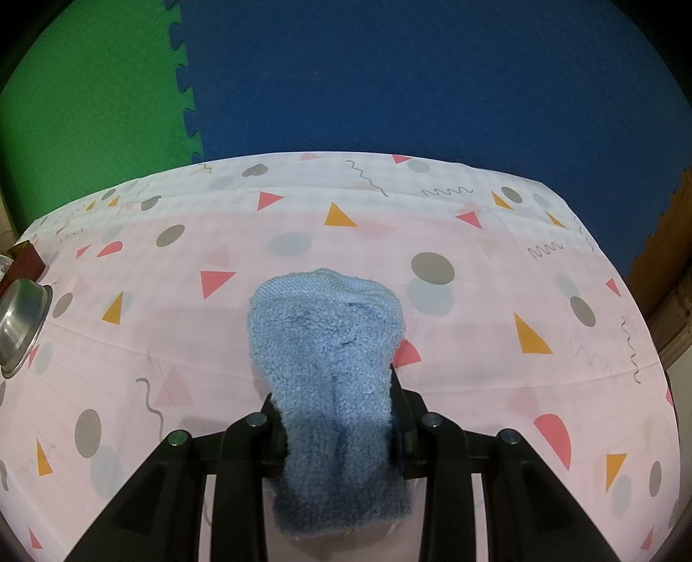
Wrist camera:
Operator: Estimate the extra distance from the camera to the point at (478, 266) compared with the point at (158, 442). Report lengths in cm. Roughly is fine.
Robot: The point at (478, 266) is farther by 8 cm.
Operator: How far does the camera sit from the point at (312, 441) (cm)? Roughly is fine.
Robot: The camera is 7 cm from the point at (312, 441).
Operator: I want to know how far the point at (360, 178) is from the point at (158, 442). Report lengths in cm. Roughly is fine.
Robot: Just about 28 cm.
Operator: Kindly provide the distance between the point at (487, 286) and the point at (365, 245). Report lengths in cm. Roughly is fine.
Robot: That's roughly 9 cm.
